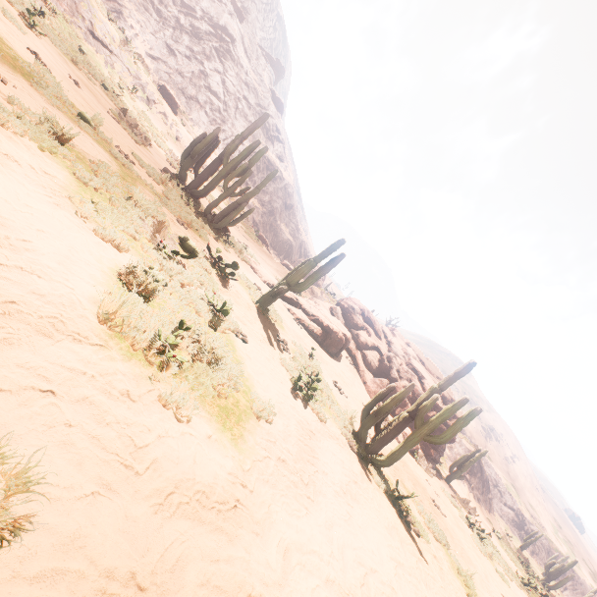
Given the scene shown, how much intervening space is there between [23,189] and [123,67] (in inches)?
966

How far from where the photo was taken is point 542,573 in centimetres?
4004

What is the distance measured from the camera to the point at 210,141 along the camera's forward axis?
14.6 meters

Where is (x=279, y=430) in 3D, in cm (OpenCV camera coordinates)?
(-31, 212, 506)

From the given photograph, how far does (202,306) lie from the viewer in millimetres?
5889

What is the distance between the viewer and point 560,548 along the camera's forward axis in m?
51.8

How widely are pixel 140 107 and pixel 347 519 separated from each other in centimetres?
2692

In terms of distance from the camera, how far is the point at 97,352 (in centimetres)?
294

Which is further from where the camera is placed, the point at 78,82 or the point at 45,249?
the point at 78,82

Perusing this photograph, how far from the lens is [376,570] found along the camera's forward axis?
14.4ft

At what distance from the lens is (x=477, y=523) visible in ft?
63.3

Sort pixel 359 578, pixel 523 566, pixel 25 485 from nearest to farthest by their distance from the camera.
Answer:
pixel 25 485 → pixel 359 578 → pixel 523 566

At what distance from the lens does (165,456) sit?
2.74 meters

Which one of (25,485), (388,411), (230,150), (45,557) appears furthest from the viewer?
(230,150)

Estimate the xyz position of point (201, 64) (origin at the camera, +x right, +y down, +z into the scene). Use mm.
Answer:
(-12631, -30569, 40854)

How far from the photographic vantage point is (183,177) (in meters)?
15.4

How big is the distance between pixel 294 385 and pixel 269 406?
222 cm

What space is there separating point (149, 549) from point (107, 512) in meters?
0.38

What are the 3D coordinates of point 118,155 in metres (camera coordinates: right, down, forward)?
(-4.82, -3.82, 8.37)

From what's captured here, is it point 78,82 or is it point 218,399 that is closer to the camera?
point 218,399

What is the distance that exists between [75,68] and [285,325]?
542 inches

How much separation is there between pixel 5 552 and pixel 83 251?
332cm
